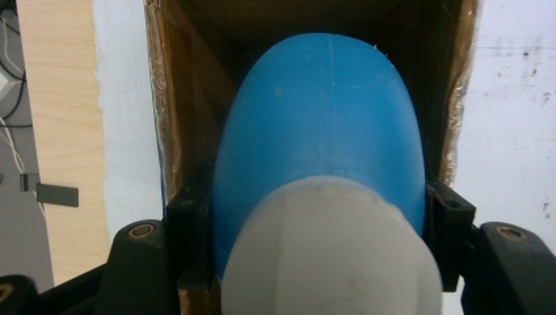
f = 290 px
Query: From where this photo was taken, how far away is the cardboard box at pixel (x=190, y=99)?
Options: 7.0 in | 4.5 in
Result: 4.5 in
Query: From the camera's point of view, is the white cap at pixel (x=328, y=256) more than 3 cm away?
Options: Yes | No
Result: Yes
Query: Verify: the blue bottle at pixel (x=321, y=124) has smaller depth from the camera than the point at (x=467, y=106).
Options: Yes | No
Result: Yes
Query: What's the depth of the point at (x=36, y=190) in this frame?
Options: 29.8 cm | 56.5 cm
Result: 29.8 cm
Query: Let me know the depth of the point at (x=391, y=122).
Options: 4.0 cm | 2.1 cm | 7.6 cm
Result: 7.6 cm
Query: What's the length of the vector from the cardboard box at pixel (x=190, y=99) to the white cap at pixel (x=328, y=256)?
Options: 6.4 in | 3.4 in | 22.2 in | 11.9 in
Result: 3.4 in
